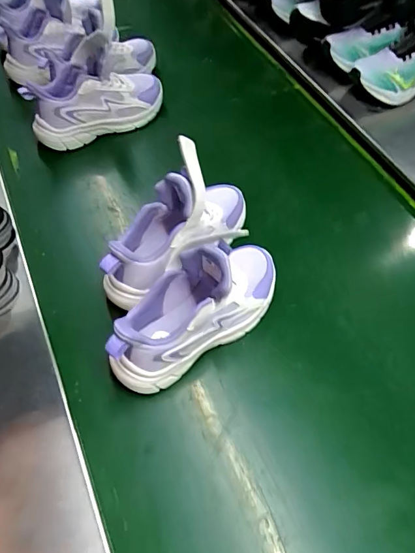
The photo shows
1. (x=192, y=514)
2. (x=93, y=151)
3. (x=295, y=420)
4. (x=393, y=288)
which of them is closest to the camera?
(x=192, y=514)

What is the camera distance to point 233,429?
451mm

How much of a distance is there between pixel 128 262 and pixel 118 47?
1.616 ft

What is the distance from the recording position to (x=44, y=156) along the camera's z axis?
67.3cm

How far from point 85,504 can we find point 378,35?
837mm

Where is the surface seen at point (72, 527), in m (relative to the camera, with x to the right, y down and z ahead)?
(-0.118, 0.220, 0.372)

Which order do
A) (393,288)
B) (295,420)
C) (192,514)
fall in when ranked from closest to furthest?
(192,514) < (295,420) < (393,288)

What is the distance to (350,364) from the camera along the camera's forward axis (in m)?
0.47

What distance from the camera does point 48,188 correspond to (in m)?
0.64

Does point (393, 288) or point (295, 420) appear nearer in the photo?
point (295, 420)

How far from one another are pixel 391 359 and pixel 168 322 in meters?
0.26

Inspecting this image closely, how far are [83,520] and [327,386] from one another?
0.28 m

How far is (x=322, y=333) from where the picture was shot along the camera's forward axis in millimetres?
493

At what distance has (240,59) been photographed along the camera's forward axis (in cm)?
87.8

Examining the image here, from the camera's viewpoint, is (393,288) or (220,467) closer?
(220,467)

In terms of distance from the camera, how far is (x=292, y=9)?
2.565 feet

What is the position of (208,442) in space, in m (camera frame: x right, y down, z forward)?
(0.001, 0.176, 0.445)

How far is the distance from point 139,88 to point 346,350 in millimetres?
543

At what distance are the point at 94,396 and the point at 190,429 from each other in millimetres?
114

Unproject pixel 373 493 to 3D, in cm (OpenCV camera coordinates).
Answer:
(16.7, 21.8, 42.3)

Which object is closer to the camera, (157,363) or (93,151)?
(157,363)

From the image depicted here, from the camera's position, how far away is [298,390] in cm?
46.6

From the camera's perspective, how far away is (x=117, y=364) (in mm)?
444
